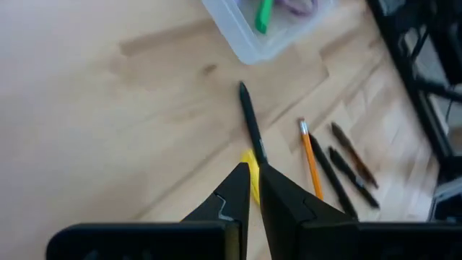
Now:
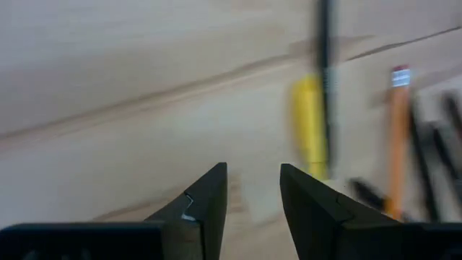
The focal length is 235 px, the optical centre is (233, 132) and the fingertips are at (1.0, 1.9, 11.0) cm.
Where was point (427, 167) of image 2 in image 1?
[335, 176]
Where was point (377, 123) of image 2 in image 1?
[299, 160]
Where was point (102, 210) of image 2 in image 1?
out of view
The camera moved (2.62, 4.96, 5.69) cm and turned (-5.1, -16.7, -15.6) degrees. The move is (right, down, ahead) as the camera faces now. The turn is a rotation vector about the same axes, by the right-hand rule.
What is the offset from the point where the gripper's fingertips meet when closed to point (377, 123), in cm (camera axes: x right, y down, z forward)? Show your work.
In image 1: (299, 160)
Lens distortion: small
Corrected for the turn = (299, 160) rotated by (5.1, 16.7, 15.6) degrees = (371, 170)
Parallax in y = 170 - 123 = 47 px
Pixels from centre = 170 - 132 = 38 px
Depth = (focal length * move down - pixels from centre * move ahead) / parallax = (235 * 4.96 - 38 * 5.69) / 47 = (1165.6 - 216.22) / 47 = 949.38 / 47 = 20.2 cm
Right of the camera ~ 12.6 cm
Down from the camera ~ -0.8 cm
Offset = (right, down, depth) - fingertips = (12.6, -0.8, 20.2) - (1.0, 1.9, 11.0) = (11.6, -2.7, 9.2) cm
Between the fingers? no
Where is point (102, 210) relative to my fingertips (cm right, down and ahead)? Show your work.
In image 1: out of view, so can't triangulate
Estimated depth ~ 13.0 cm
Right of the camera = (x - centre x) * depth / focal length = (102 - 233) * 13.0 / 235 = -7.2 cm
Down from the camera = (y - centre y) * depth / focal length = (210 - 132) * 13.0 / 235 = 4.3 cm
Offset = (right, down, depth) - fingertips = (-7.2, 4.3, 13.0) - (1.0, 1.9, 11.0) = (-8.2, 2.4, 2.0) cm
Between the fingers? no
